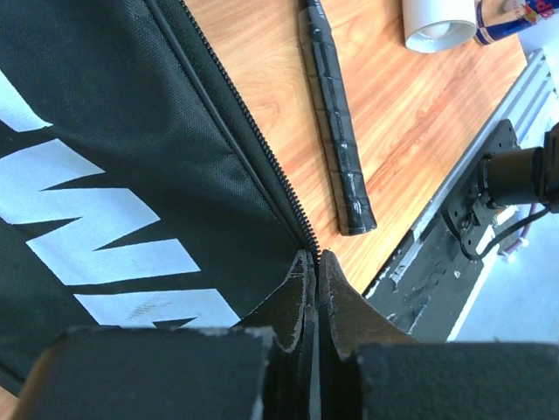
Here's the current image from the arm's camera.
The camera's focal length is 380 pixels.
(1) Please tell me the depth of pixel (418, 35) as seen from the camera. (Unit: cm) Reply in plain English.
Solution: The camera is separated from pixel (418, 35) by 35.6 cm.
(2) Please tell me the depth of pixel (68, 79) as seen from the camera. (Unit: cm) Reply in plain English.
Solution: The camera is separated from pixel (68, 79) by 17.4 cm.
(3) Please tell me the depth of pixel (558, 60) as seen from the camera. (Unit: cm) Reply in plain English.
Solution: The camera is separated from pixel (558, 60) by 56.4 cm.
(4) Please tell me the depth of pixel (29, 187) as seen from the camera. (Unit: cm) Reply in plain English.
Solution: The camera is separated from pixel (29, 187) by 19.0 cm.
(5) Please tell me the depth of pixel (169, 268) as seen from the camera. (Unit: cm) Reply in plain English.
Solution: The camera is separated from pixel (169, 268) by 20.2 cm.
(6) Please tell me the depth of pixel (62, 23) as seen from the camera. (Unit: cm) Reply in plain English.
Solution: The camera is separated from pixel (62, 23) by 16.4 cm.
